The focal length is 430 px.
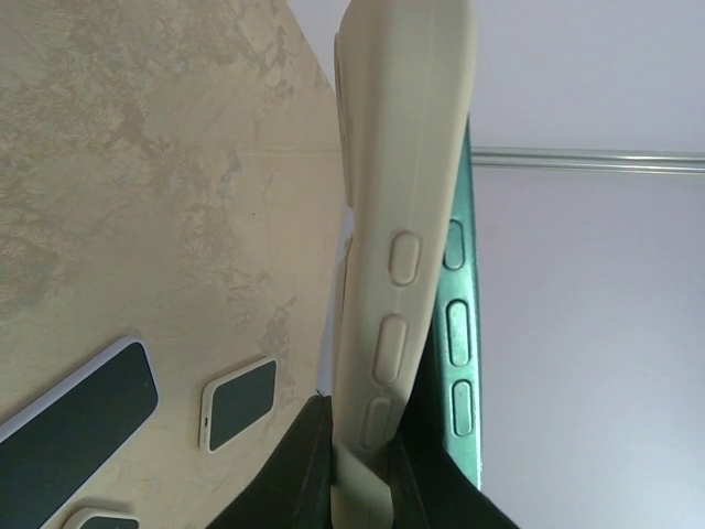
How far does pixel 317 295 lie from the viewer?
73.5 centimetres

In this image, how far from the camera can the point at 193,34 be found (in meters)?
0.374

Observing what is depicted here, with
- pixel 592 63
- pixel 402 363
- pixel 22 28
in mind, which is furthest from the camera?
pixel 592 63

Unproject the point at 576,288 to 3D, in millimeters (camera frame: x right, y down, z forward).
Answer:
(394, 39, 758)

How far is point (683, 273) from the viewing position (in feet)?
2.354

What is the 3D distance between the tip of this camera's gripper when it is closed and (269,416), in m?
0.547

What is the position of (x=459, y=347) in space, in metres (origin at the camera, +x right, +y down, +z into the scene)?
(0.017, 0.013, 0.067)

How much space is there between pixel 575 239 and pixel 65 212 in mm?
769

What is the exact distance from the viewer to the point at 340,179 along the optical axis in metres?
0.789

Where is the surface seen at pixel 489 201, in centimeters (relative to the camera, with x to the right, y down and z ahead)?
(26.0, -12.4, 82.5)

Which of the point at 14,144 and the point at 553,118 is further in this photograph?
the point at 553,118

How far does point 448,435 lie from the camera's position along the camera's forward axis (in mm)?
71

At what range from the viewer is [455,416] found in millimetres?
70

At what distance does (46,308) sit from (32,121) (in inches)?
4.48

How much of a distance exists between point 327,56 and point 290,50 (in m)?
0.093

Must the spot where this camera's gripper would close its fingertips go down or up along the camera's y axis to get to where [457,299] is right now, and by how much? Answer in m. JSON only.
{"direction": "up", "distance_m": 0.029}

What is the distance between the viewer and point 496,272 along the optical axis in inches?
31.46

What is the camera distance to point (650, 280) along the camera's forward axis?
729 mm

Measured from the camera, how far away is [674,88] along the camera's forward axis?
57.6cm

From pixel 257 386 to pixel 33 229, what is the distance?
1.094 feet

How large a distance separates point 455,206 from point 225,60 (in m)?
0.434

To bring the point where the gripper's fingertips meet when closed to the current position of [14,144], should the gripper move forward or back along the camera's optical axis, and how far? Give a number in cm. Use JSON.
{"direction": "forward", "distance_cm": 14.8}

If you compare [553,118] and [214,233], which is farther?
[553,118]

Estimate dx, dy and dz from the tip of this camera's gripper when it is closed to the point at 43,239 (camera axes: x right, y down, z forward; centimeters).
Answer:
(-19.5, -5.0, 17.0)

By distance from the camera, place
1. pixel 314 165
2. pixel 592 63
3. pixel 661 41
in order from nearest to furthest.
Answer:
pixel 661 41, pixel 592 63, pixel 314 165

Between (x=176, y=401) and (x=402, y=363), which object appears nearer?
(x=402, y=363)

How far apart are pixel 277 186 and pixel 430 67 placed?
0.521 metres
